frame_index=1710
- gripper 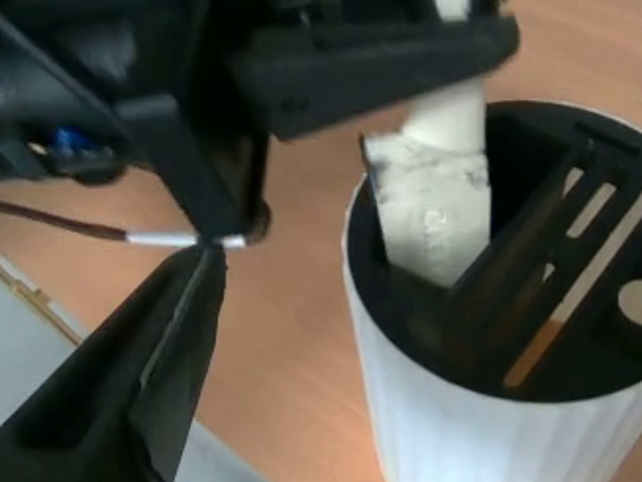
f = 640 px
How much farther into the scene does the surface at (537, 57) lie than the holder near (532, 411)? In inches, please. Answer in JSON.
{"result_in": 16.2}

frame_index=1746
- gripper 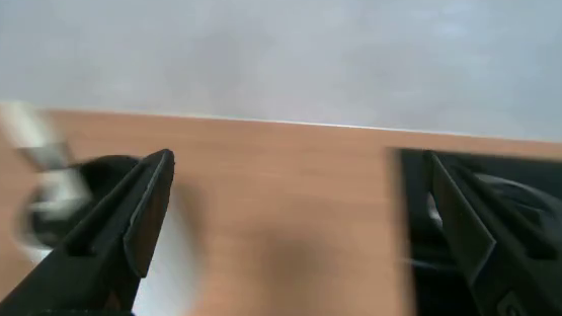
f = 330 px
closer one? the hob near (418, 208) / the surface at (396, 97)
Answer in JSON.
{"result": "hob near (418, 208)"}

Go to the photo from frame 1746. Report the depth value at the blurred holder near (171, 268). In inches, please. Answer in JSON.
{"result_in": 16.6}

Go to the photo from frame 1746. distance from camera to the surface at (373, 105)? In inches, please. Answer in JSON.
{"result_in": 31.4}

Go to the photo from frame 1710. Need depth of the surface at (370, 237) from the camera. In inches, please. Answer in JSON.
{"result_in": 10.0}

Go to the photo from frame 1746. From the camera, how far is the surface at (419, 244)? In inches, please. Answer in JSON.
{"result_in": 21.7}

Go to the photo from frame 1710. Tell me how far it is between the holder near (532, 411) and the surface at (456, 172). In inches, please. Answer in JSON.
{"result_in": 3.5}

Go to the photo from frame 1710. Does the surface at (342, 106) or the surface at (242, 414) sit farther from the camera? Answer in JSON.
{"result": "surface at (242, 414)"}

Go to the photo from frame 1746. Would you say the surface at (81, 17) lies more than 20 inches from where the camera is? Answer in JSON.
{"result": true}

